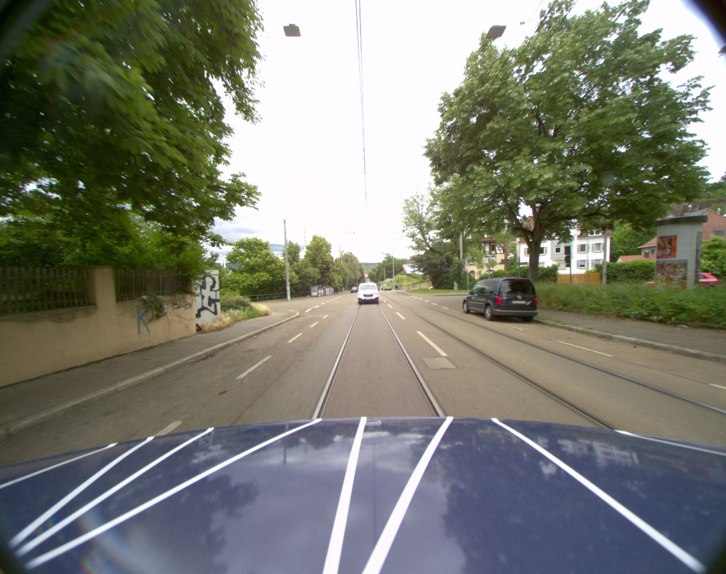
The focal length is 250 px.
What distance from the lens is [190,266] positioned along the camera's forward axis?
815 centimetres

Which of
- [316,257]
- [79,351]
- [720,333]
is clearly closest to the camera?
[79,351]

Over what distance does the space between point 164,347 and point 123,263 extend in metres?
2.88

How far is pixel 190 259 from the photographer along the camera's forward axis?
27.1 ft

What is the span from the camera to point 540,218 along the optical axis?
17.8 metres

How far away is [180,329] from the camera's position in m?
8.03

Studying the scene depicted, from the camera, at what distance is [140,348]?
21.6 feet

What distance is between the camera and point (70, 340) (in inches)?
199

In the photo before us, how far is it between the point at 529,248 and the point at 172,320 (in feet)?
61.9

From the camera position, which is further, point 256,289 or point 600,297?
point 256,289

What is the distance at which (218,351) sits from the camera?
7.32 metres

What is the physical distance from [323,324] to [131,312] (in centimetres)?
691

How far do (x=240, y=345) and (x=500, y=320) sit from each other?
32.9 ft

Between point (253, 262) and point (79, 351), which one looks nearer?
point (79, 351)

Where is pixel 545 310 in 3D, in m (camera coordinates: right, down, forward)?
(9.15, 1.05, 12.89)

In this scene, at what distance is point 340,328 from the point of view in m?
10.5

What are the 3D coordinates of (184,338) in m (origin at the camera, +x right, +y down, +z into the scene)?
(-5.80, 1.56, 8.20)

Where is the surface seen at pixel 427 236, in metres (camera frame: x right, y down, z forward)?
(10.17, -8.64, 41.42)

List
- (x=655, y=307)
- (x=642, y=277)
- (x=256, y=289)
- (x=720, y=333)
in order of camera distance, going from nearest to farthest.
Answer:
(x=720, y=333), (x=655, y=307), (x=642, y=277), (x=256, y=289)

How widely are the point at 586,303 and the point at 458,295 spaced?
1906cm

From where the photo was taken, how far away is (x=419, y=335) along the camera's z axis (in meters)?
8.48

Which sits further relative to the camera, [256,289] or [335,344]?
[256,289]

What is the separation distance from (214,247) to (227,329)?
16.1 feet
